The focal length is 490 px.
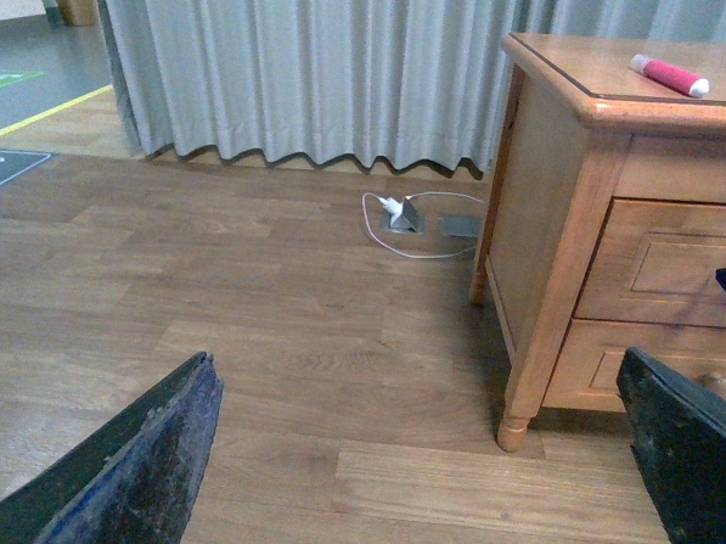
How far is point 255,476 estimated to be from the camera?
678 mm

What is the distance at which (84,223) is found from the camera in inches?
49.40

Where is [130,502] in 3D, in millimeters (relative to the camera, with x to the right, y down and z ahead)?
(-33, 33, 69)

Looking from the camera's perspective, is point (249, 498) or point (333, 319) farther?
point (333, 319)

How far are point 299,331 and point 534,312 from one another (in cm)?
50.0

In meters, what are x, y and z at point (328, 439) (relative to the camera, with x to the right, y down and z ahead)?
(-0.052, 0.255, 0.736)

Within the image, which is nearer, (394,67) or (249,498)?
(249,498)

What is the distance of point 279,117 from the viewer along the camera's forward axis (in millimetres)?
1538

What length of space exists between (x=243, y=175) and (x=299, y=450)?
1046 millimetres

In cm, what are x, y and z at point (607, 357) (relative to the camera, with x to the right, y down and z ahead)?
(29.6, 10.3, 58.2)

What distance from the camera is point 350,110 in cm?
151.8

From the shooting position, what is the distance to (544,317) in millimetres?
555

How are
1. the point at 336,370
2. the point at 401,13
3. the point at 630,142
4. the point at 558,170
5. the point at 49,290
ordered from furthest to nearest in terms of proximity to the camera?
1. the point at 401,13
2. the point at 49,290
3. the point at 336,370
4. the point at 558,170
5. the point at 630,142

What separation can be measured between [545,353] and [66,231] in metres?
1.172

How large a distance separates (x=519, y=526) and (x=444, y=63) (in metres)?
1.246

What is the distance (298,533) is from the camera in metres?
0.611

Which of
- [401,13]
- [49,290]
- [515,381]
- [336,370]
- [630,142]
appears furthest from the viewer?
[401,13]

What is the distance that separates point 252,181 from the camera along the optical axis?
151.3 cm

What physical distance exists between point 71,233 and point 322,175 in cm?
73.3

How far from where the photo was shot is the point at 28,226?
4.041 ft

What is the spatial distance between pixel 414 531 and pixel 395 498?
0.050 m

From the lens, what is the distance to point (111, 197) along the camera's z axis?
54.63 inches

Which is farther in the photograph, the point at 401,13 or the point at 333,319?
the point at 401,13
